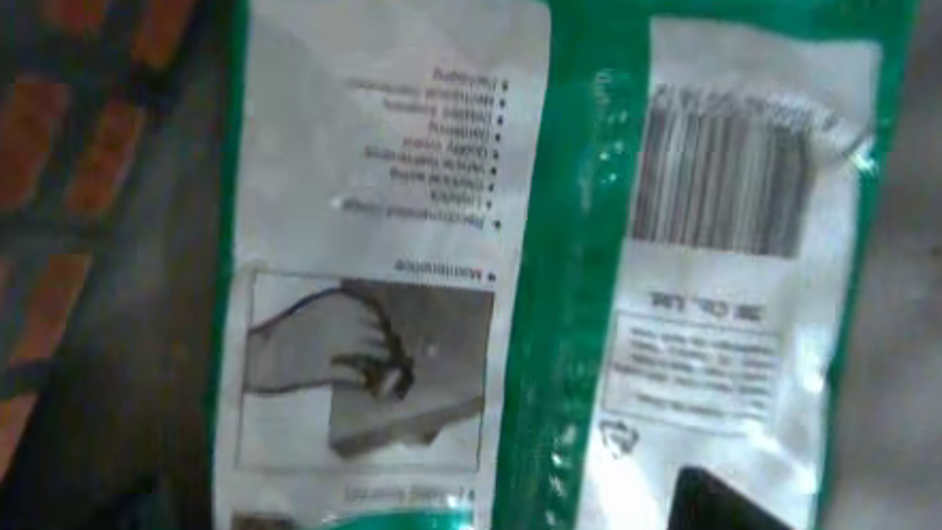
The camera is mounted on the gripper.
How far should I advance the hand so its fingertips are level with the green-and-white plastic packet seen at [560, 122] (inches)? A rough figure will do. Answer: 3in.
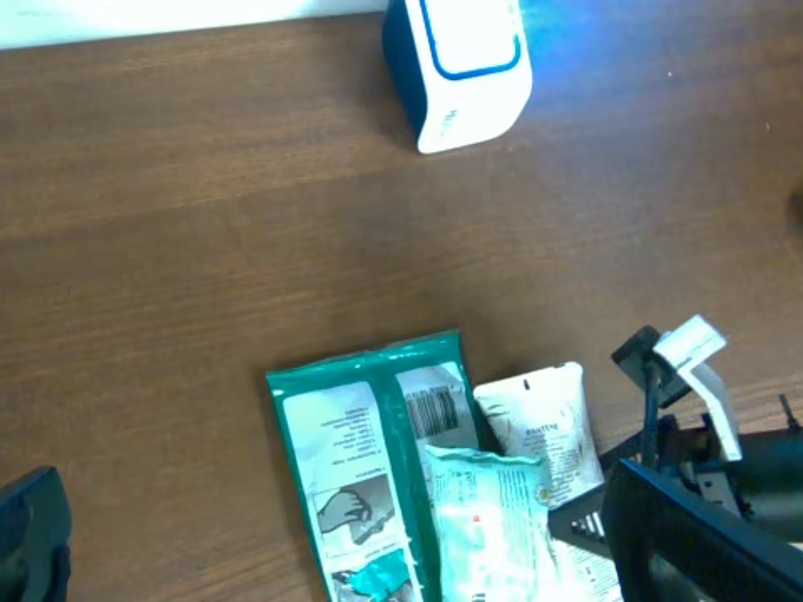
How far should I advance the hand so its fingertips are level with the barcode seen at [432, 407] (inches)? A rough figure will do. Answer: 9in.
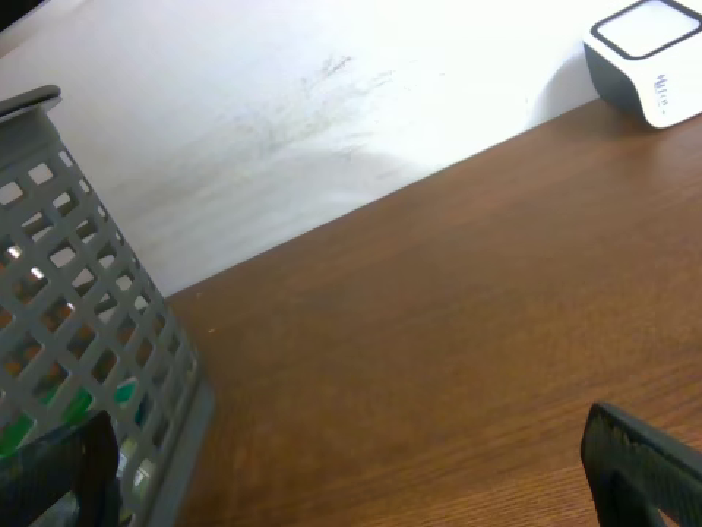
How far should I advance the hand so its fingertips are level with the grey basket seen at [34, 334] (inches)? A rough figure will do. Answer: 6in.
